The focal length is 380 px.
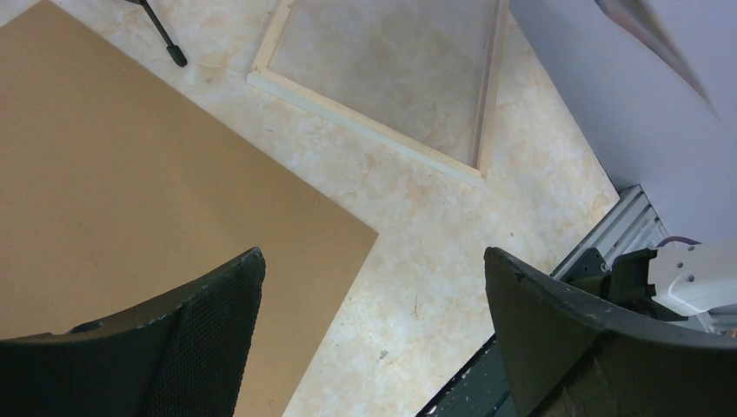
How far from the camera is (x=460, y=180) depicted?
1.744 feet

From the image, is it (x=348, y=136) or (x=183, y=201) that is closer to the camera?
(x=183, y=201)

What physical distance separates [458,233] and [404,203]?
0.290ft

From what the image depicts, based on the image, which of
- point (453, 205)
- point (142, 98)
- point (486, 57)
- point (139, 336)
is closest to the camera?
point (139, 336)

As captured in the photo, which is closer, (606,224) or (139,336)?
(139,336)

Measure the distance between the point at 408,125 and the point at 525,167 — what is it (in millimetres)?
216

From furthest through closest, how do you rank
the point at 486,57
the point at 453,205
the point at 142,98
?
the point at 486,57 > the point at 453,205 > the point at 142,98

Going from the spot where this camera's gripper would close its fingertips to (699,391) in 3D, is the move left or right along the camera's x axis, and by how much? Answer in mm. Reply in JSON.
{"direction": "right", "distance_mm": 47}

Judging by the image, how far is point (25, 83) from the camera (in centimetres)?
33.6

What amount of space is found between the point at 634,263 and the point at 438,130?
30.0 centimetres

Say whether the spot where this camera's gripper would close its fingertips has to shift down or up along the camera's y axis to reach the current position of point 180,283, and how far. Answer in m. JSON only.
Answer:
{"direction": "down", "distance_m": 0.051}

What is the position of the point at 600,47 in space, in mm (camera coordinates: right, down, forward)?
(401, -286, 658)

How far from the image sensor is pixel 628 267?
462mm

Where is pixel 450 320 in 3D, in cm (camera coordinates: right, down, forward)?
(9.5, 14.0, 47.0)

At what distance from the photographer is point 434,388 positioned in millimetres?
437

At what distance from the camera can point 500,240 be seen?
21.11 inches

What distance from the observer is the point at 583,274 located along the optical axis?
58.4cm

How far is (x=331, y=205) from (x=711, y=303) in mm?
415

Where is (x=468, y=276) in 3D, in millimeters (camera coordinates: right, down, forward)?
(123, 90, 497)

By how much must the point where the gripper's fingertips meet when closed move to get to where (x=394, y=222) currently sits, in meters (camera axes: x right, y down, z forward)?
(0.024, -0.002, 0.319)

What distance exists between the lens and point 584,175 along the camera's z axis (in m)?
0.659

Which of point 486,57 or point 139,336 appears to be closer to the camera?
point 139,336

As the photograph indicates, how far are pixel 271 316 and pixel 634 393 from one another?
35.5 centimetres

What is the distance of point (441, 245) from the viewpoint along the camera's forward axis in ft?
1.606

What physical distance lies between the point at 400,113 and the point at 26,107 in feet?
1.287

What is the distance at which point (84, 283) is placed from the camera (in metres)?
0.319

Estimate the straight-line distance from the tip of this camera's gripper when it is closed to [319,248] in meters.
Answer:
0.276
